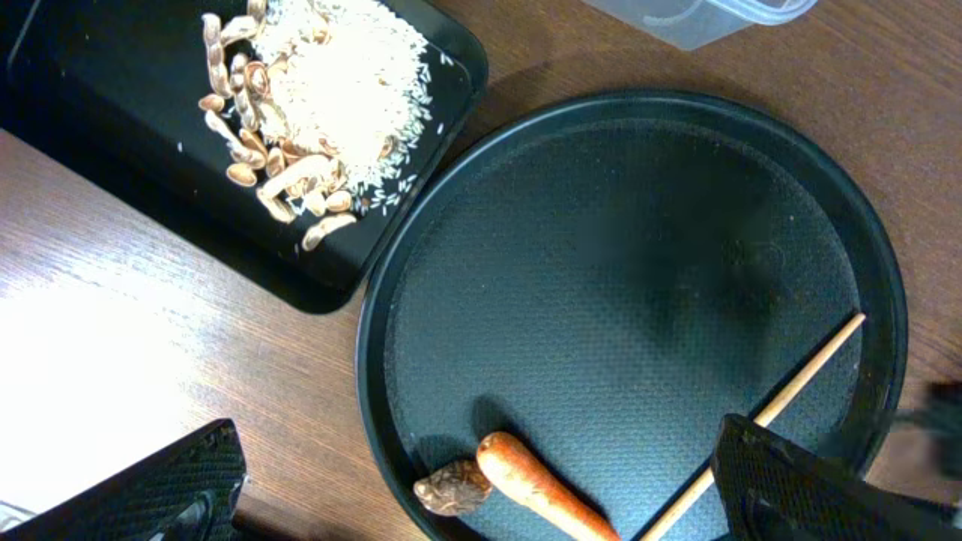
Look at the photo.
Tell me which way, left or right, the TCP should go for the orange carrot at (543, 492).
Right.

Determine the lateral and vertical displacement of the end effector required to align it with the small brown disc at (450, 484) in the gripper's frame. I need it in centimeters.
2.1 centimeters left; 20.7 centimeters down.

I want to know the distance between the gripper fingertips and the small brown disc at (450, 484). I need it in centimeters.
About 26.7 centimeters.

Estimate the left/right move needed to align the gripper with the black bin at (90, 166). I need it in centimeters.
24.5 centimeters left.

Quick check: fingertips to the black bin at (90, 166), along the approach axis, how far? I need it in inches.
About 9.1 inches.

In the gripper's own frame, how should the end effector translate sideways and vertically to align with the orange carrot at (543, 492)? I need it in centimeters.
4.3 centimeters right; 21.0 centimeters down.

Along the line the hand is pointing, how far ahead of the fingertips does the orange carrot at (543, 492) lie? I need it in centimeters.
About 16.3 centimeters.

